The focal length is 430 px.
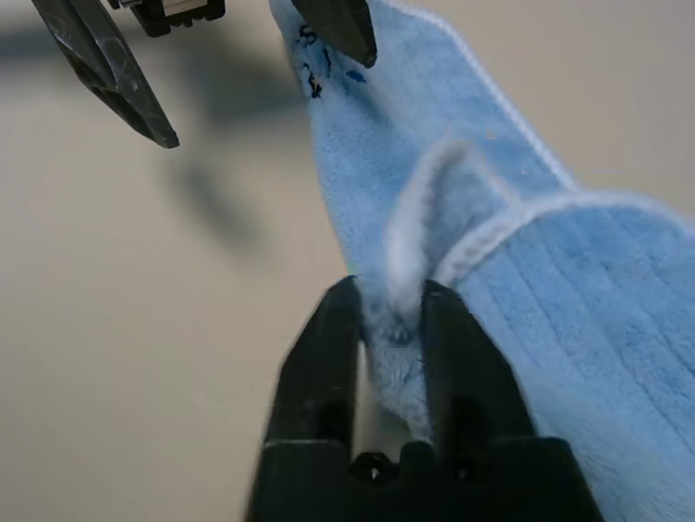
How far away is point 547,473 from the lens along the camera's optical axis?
0.202 feet

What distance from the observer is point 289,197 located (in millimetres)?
189

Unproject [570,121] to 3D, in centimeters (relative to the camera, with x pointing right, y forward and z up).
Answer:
(11.8, 22.1, 7.2)

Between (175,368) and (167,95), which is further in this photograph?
(167,95)

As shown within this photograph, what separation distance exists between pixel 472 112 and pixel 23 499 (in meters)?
0.218

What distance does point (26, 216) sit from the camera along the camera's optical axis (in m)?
0.176

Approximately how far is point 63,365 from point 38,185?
0.088 m

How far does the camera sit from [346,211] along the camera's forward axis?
17.3cm

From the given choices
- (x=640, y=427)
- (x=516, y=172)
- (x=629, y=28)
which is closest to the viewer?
(x=640, y=427)

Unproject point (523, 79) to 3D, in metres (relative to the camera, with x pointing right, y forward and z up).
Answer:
(0.102, 0.238, 0.101)

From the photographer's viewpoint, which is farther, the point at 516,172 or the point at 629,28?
the point at 629,28

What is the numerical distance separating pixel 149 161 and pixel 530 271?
0.169 meters

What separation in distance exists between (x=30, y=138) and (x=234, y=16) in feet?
0.457

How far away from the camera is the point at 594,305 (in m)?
0.148

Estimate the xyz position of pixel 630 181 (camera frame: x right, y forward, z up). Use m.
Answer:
(0.135, 0.200, 0.037)

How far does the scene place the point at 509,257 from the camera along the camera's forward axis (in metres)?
0.158

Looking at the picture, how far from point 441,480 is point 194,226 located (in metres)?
0.147

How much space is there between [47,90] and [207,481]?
210mm

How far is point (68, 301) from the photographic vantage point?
0.512 ft

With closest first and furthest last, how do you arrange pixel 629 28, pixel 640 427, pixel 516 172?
pixel 640 427 → pixel 516 172 → pixel 629 28

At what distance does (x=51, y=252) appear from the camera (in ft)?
0.548

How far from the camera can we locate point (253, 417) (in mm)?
139
